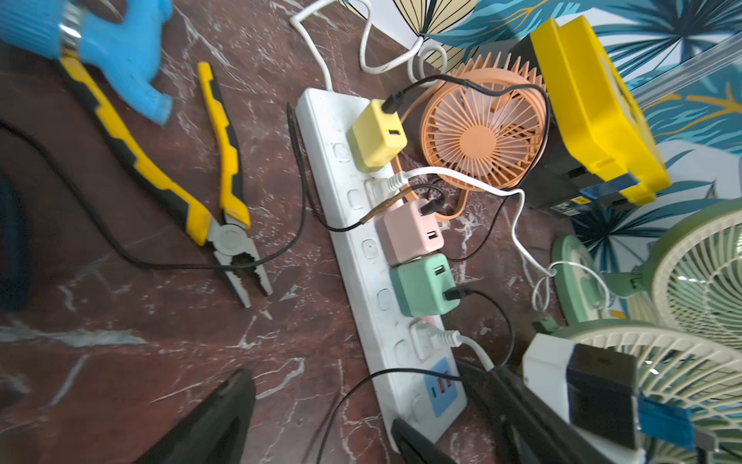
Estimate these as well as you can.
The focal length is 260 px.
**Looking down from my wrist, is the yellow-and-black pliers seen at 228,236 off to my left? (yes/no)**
yes

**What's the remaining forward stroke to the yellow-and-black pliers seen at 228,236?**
0.093m

